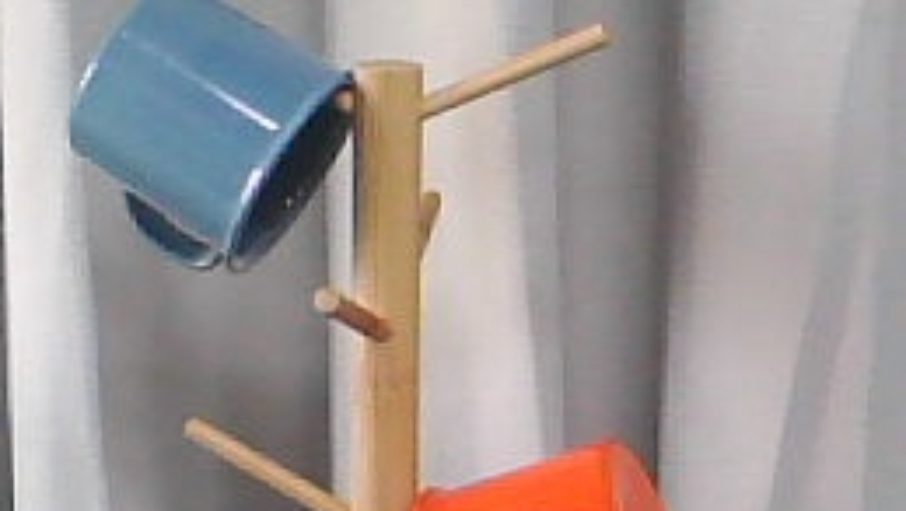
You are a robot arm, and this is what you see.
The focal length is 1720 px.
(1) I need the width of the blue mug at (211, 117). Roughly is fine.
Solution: 8 cm
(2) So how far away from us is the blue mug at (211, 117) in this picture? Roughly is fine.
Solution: 54 cm
